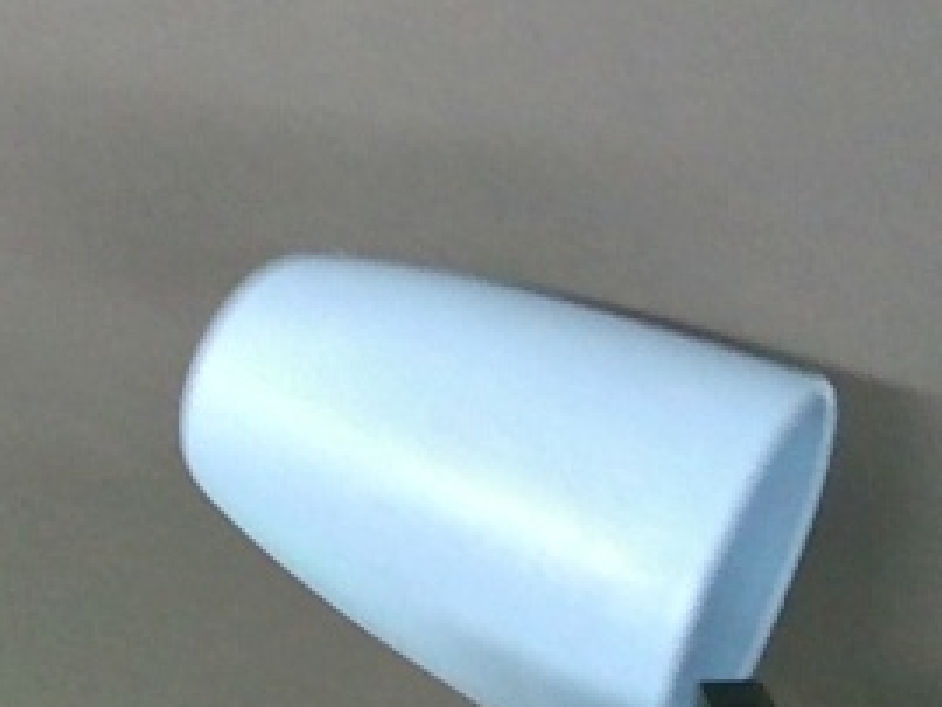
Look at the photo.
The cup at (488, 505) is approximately 7 centimeters in width.
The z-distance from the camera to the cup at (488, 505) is 21 centimeters.
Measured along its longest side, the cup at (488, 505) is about 12 centimeters.
